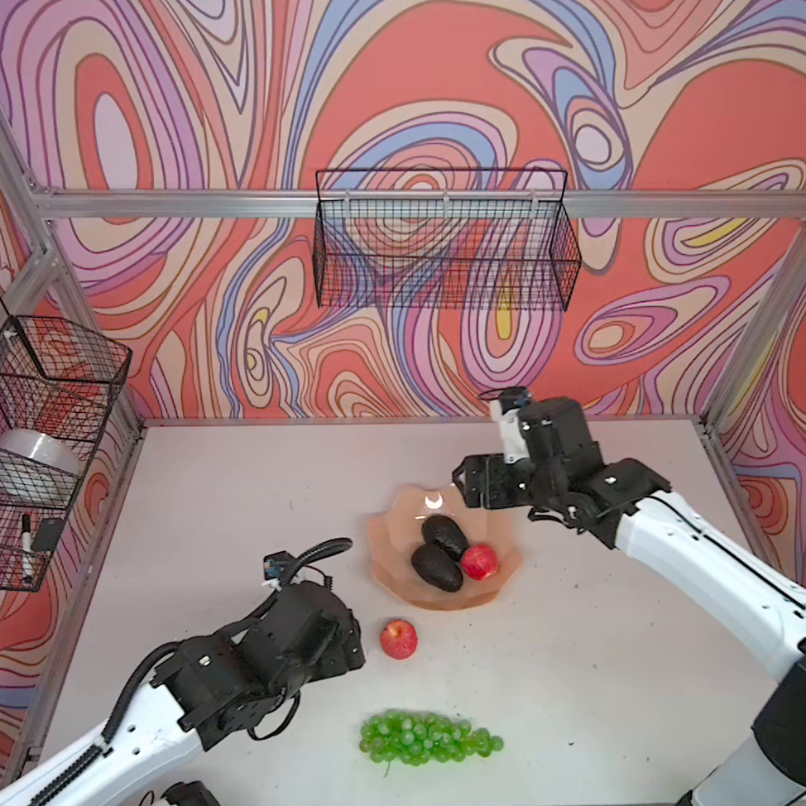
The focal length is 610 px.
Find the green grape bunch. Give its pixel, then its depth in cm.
(395, 736), 79.6 cm
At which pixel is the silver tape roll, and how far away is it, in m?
(58, 452), 0.748 m
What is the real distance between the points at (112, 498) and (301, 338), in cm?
47.7
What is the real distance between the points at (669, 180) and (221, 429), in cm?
93.3
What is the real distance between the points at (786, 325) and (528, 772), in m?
0.869
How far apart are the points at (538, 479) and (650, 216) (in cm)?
57.1
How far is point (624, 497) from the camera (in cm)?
57.4
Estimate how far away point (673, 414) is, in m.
1.298
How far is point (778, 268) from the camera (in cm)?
103.1
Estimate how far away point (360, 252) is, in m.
1.016
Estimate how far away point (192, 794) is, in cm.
67.2
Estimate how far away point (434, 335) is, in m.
1.142
